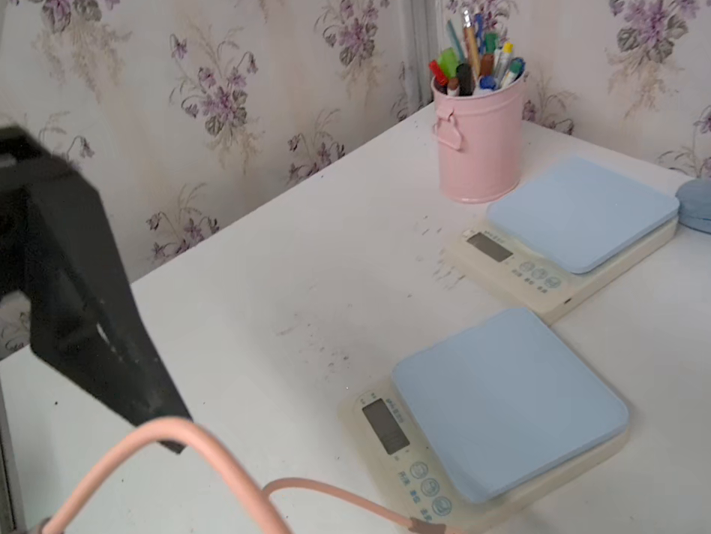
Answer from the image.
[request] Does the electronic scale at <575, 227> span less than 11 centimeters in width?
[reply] no
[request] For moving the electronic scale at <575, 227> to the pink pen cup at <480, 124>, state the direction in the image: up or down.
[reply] up
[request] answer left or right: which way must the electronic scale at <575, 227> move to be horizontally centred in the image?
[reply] left
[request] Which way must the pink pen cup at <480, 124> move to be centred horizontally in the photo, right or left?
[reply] left
